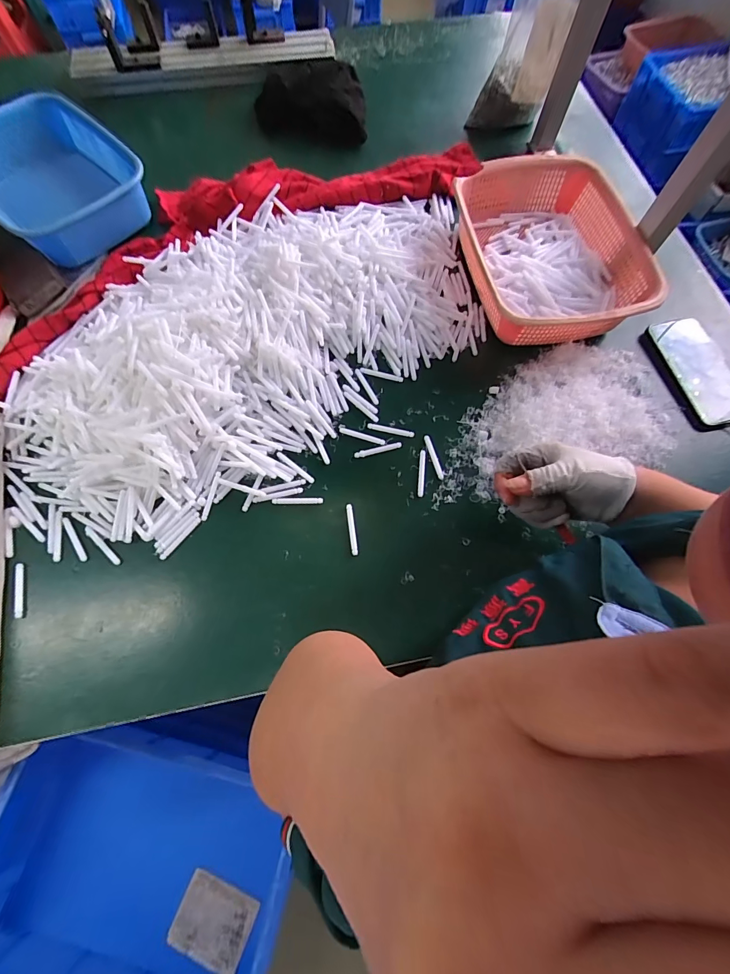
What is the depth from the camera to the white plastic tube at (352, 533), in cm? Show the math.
Opposite edges: (348, 503), (355, 557)
True size parallel to the image plane: about 6.2 cm
Size in the image = sqrt((355 - 348)^2 + (557 - 503)^2) = 54 px
Focal length: about 390 px
Distance = focal length * true size / size in the image = 390 * 6.2 / 54 = 44.8 cm
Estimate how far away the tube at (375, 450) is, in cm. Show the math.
Opposite edges: (353, 456), (401, 444)
True size parallel to the image plane: about 6.2 cm
Size in the image = sqrt((401 - 353)^2 + (456 - 444)^2) = 49 px
Distance = focal length * true size / size in the image = 390 * 6.2 / 49 = 49.3 cm
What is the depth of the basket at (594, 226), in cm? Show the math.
Opposite edges: (505, 158), (596, 337)
True size parallel to the image plane: about 28.9 cm
Size in the image = sqrt((596 - 505)^2 + (337 - 158)^2) = 201 px
Distance = focal length * true size / size in the image = 390 * 28.9 / 201 = 56.1 cm
